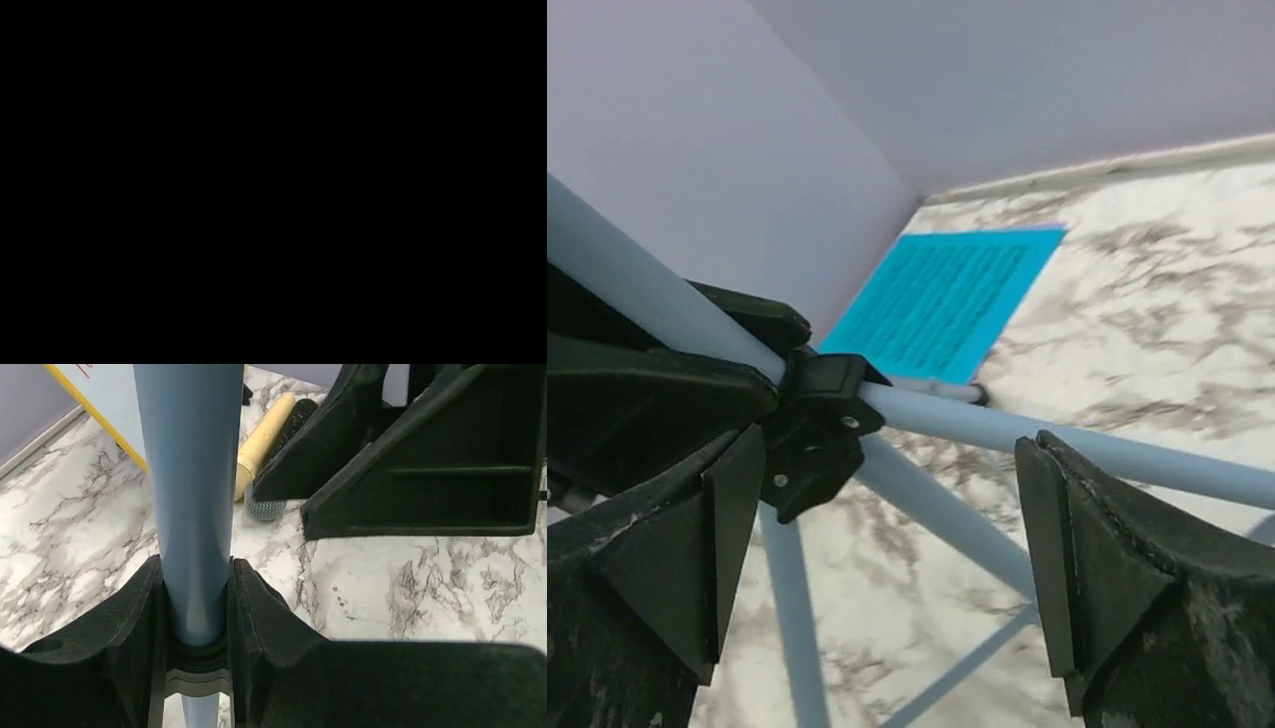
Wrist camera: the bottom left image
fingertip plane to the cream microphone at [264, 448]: 33.5 centimeters
